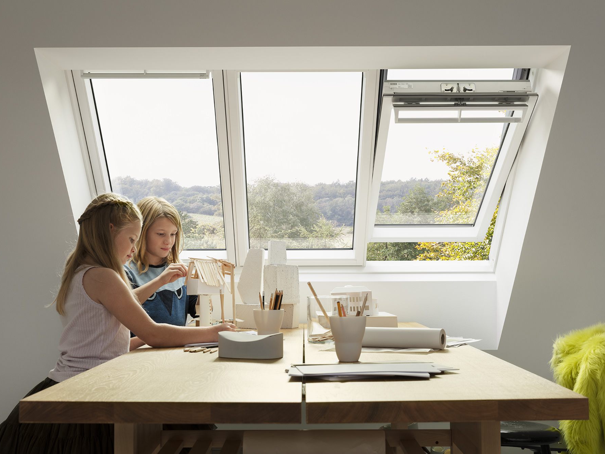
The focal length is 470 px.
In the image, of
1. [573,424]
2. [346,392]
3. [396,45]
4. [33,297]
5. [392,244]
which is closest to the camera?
[346,392]

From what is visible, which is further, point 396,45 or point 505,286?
point 505,286

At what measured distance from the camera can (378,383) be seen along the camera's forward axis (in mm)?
1034

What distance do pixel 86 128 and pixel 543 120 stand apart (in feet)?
8.19

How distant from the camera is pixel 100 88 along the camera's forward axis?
105 inches

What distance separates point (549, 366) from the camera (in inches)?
112

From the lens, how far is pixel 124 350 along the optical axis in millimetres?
1590

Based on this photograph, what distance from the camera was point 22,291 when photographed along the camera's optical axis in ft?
8.32

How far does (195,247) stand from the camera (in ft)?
10.3

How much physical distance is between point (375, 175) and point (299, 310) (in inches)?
36.6

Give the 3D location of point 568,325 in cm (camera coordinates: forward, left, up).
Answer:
(274, -155, -57)

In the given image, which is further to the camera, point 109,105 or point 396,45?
point 109,105

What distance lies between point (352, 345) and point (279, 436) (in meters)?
0.30

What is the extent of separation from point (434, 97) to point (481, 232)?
1.04 metres

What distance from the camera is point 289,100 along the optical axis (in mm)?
2724

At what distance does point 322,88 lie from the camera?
8.80 feet

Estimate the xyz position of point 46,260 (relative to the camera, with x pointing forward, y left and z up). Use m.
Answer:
(2.53, 1.39, -0.18)

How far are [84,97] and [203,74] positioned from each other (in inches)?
27.6

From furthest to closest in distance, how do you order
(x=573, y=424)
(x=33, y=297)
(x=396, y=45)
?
1. (x=33, y=297)
2. (x=396, y=45)
3. (x=573, y=424)

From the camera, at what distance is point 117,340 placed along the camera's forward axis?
61.4 inches

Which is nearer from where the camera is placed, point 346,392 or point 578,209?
point 346,392

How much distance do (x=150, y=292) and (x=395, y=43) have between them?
1521mm

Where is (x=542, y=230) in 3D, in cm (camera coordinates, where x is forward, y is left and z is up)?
(255, -130, -2)
